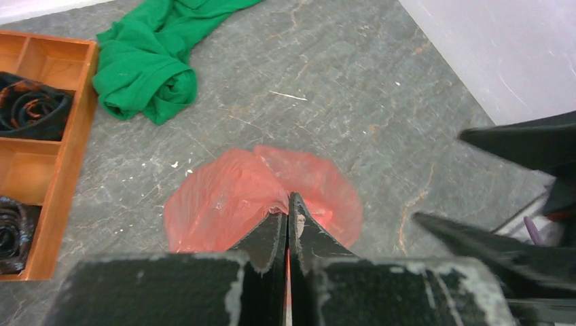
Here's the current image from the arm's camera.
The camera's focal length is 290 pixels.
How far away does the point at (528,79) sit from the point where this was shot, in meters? approximately 0.551 meters
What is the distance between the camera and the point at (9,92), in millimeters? approximately 387 millimeters
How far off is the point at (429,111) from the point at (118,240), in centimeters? approximately 58.5 centimeters
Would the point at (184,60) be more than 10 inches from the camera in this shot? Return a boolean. true
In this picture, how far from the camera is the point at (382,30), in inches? approximately 25.0 inches
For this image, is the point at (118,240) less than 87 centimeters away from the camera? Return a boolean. true
